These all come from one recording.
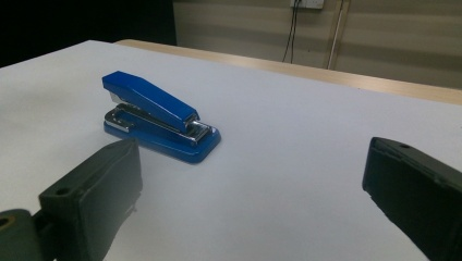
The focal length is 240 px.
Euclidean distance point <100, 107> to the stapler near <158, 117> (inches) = 5.0
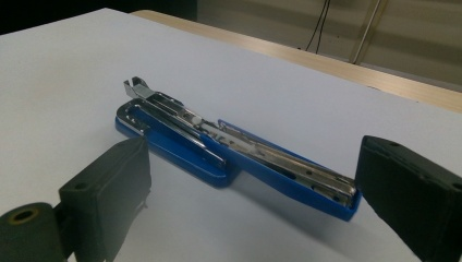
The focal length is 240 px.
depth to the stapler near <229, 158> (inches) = 6.9
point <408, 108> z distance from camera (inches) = 10.4
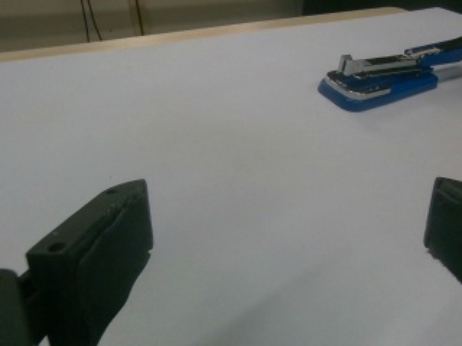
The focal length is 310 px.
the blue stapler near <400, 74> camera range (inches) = 12.0
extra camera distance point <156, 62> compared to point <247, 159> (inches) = 4.9
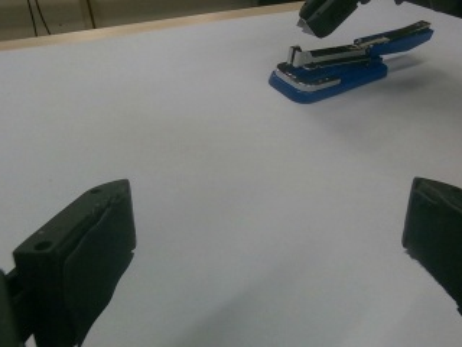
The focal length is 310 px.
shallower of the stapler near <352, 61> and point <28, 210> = point <28, 210>
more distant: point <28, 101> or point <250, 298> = point <28, 101>
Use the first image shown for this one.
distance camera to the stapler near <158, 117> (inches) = 9.1
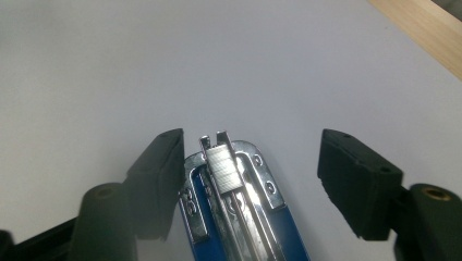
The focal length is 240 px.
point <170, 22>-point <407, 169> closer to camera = point <407, 169>
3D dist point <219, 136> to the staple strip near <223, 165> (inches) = 0.6
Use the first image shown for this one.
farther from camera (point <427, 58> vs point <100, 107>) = point <427, 58>
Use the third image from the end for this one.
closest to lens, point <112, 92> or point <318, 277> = point <318, 277>
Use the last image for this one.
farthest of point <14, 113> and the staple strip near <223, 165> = point <14, 113>
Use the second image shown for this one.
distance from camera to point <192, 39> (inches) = 15.4
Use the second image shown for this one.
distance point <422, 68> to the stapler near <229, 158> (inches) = 56.1
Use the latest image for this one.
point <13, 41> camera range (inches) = 8.4
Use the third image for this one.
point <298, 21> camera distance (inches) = 22.0
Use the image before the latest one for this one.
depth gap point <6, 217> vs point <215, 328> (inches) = 1.5
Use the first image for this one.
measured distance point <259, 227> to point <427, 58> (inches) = 57.5
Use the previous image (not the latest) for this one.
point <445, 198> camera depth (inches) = 3.1
